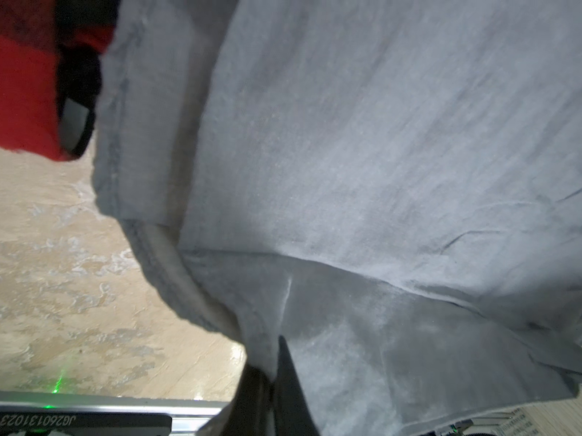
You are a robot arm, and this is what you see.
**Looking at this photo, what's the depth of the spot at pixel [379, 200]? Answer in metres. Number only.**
0.139

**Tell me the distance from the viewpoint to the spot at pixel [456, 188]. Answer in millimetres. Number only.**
153

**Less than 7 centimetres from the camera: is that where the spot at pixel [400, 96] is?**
Nope.

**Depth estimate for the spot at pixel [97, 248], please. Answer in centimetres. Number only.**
11.9

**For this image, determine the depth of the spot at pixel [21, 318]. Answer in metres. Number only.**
0.125

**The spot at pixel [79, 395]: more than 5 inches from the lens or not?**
Yep.

